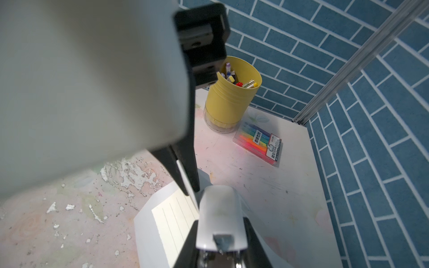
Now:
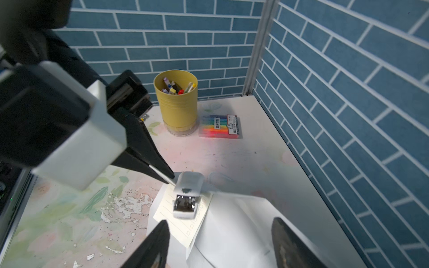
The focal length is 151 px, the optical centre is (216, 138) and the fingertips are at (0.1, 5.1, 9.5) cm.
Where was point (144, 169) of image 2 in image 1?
[169, 163]
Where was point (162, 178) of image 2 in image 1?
[184, 185]
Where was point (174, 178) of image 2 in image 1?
[199, 192]
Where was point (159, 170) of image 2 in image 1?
[186, 173]
